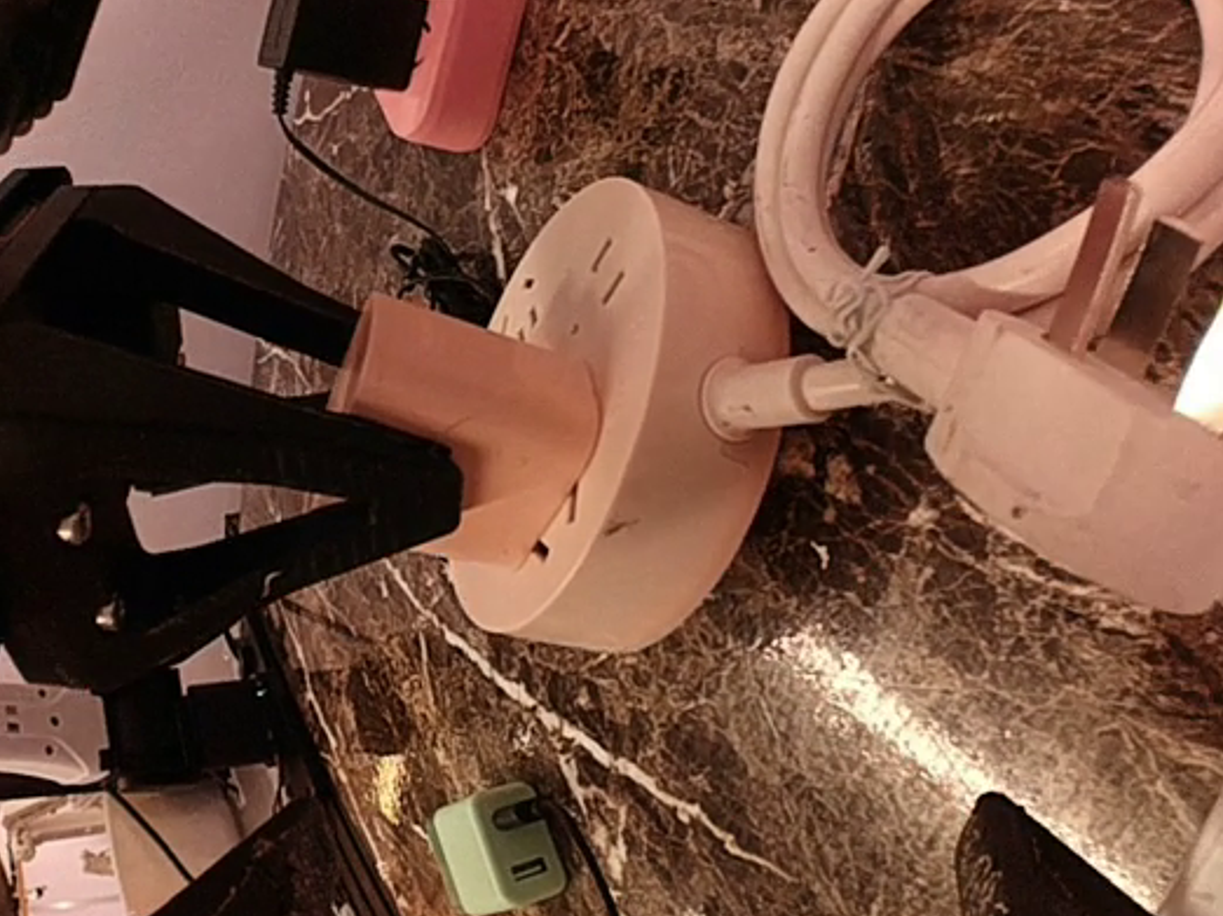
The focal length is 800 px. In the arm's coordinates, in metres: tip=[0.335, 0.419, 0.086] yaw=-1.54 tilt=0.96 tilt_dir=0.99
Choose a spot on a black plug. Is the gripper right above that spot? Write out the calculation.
Black plug: at (340, 29)
Spot straight below the gripper: (935, 722)
Offset right in the image ~ -0.156 m
Offset up in the image ~ 0.192 m
Image right, in the arm's axes = (cos(yaw), sin(yaw)) = (cos(-1.54), sin(-1.54)) = (0.031, -1.000)
Image up, in the arm's axes = (-sin(yaw), cos(yaw)) = (1.000, 0.031)
Move = offset right * image right + offset up * image up = -0.156 * (0.031, -1.000) + 0.192 * (1.000, 0.031) = (0.187, 0.162) m
New position = tip + move = (0.335, 0.419) + (0.187, 0.162) = (0.522, 0.581) m
Length of the move = sqrt(0.187**2 + 0.162**2) = 0.247 m
Lined up (within 0.02 m)? 0.247 >= 0.02, so no
